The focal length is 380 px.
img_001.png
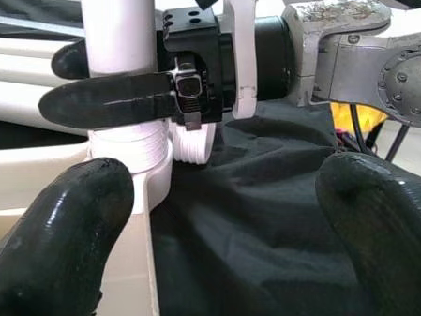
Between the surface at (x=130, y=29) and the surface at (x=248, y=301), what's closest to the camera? Looks like the surface at (x=130, y=29).
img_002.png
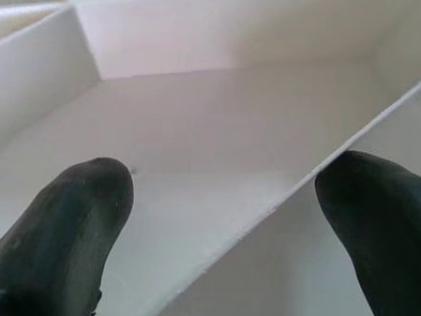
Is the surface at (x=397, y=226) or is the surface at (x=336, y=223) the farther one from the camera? The surface at (x=336, y=223) lies farther out.
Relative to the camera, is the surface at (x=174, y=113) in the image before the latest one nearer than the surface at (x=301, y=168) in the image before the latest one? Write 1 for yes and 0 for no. 1
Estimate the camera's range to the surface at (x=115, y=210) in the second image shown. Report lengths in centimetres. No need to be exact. It's 9 cm away.
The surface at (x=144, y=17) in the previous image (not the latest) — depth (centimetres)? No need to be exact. Approximately 19 cm.
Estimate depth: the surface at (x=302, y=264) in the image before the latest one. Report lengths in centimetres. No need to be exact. I'd estimate 25 cm.
